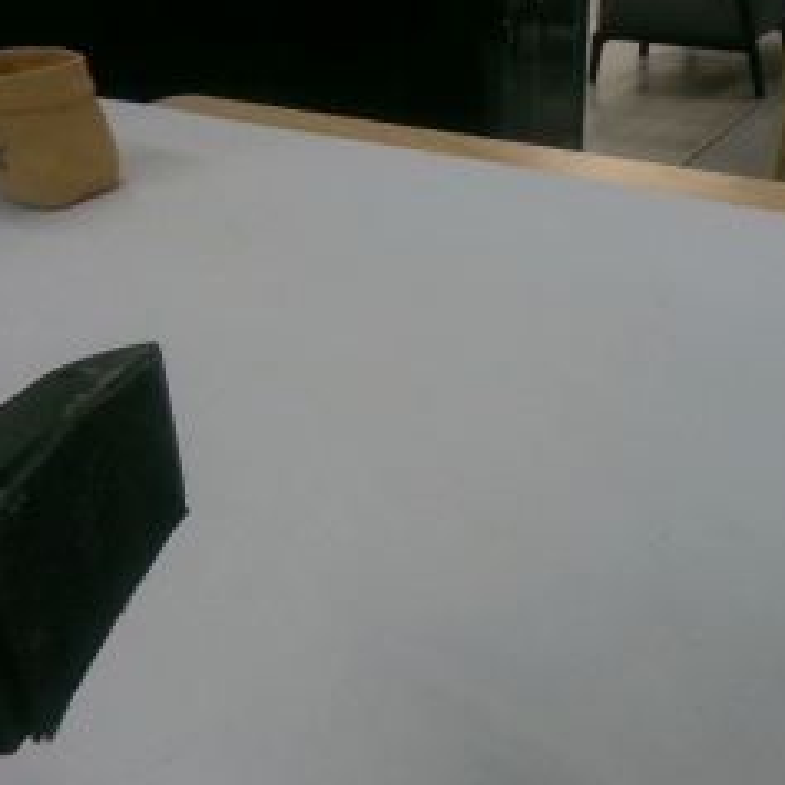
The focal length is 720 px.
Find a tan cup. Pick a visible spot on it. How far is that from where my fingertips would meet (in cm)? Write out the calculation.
Where the fingertips would meet: at (532, 429), depth ≈ 11.2 cm
Tan cup: at (31, 110), depth ≈ 39.9 cm
Forward = object depth - fingertip depth = 39.9 - 11.2 = 28.7 cm
Right of the fingertips ≈ -25.7 cm
Down from the fingertips ≈ -16.1 cm
Total distance = sqrt(forward^2 + right^2 + down^2) = sqrt(28.7^2 + (-25.7)^2 + (-16.1)^2) = 41.8 cm
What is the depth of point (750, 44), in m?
3.01
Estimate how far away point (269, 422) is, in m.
0.25
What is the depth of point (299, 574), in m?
0.20
